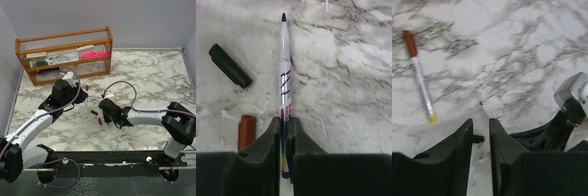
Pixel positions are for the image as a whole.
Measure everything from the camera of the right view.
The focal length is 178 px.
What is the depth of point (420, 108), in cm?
26.4
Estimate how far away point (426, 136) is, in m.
0.262
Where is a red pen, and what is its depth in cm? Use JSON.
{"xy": [420, 77], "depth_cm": 26.0}
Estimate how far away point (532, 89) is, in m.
0.375
